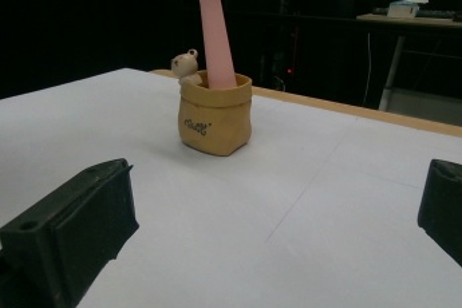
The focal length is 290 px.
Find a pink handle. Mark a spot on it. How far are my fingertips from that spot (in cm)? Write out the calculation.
Where the fingertips would meet: at (274, 177), depth: about 11.2 cm
Pink handle: at (217, 47), depth: about 29.4 cm
Ahead = object depth - fingertip depth = 29.4 - 11.2 = 18.2 cm
Right of the fingertips: about -4.3 cm
Down from the fingertips: about -12.1 cm
Distance = sqrt(ahead^2 + right^2 + down^2) = sqrt(18.2^2 + (-4.3)^2 + (-12.1)^2) = 22.3 cm
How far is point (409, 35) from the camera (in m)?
0.962
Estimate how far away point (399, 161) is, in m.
0.319
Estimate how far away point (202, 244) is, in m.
0.213
